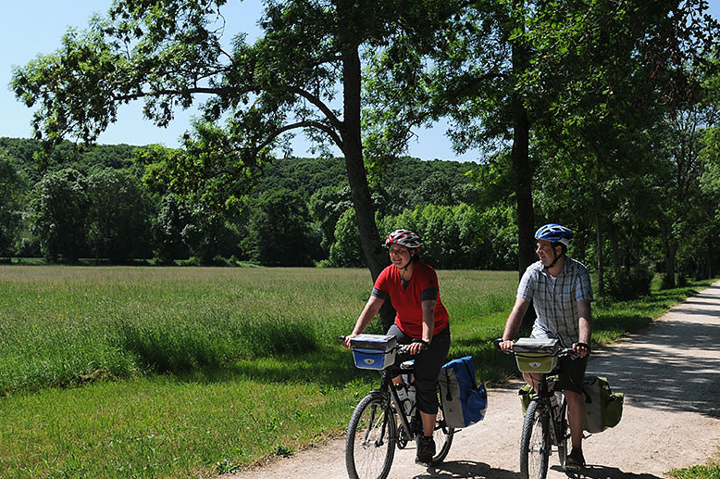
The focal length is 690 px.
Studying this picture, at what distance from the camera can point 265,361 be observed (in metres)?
13.4

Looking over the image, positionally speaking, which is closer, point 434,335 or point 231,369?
point 434,335

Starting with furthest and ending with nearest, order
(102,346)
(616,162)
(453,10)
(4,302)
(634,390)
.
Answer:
(4,302), (616,162), (453,10), (102,346), (634,390)

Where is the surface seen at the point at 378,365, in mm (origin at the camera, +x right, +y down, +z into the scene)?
(140, 975, 5373)

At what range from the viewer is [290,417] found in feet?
27.6

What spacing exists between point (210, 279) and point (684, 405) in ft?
131

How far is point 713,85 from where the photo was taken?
18113 mm

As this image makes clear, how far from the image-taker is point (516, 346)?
209 inches

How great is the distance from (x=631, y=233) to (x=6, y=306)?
28.5 m

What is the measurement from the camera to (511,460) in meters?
6.46

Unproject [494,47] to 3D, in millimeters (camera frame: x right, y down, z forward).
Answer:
(3258, -4636, 16601)

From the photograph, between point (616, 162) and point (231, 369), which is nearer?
point (231, 369)

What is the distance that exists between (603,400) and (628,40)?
5.25 meters

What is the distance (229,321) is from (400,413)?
1087 centimetres

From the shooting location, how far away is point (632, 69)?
1003cm

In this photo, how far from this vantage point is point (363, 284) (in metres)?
39.6

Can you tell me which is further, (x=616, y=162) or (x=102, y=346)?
(x=616, y=162)

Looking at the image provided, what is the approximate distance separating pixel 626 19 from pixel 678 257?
60726 millimetres

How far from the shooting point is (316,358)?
13.8m

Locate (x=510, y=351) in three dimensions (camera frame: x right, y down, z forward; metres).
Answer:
(1.20, 0.90, 5.54)

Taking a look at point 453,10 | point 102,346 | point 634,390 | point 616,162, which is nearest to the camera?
point 634,390

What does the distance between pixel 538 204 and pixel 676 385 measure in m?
20.2

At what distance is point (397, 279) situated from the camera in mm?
5910
